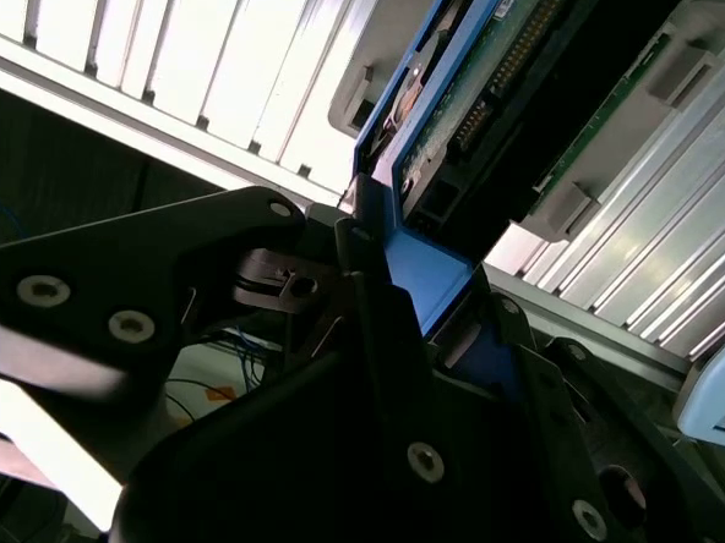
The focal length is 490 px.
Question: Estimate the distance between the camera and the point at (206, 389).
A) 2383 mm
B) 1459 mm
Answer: B) 1459 mm

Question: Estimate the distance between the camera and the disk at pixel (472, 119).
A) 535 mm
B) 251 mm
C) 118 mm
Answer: C) 118 mm

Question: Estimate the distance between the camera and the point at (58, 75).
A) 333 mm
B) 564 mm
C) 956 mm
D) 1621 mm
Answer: A) 333 mm

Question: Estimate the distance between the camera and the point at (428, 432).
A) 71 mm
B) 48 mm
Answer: A) 71 mm

